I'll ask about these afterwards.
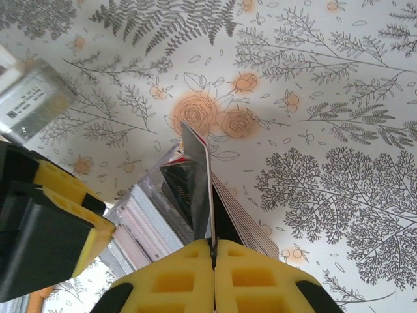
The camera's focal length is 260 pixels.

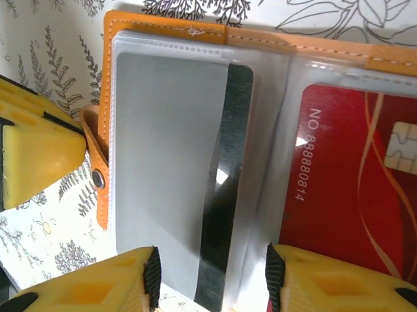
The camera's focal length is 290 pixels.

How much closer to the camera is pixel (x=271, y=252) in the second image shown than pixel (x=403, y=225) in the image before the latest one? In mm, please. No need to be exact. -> 109 mm
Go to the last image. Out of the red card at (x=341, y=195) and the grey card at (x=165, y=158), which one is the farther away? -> The grey card
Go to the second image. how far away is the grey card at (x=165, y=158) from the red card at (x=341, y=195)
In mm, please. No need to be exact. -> About 56 mm
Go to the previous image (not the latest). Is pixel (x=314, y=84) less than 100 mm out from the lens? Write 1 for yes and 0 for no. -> 0
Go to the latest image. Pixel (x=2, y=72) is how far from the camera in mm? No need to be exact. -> About 187 mm
